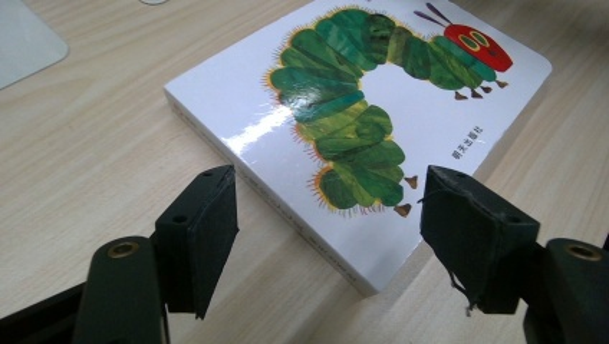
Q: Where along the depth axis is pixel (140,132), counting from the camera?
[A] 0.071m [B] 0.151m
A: B
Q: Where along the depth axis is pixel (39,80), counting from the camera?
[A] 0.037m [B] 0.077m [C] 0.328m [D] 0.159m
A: D
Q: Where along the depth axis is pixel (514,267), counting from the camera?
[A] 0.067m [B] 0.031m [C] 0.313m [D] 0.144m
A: A
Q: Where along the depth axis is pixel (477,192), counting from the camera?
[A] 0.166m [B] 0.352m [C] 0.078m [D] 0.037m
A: C
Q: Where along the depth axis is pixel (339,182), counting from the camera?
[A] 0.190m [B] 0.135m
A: B
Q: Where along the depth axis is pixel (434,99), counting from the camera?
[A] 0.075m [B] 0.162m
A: B
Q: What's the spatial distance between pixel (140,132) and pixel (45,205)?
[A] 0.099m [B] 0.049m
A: B
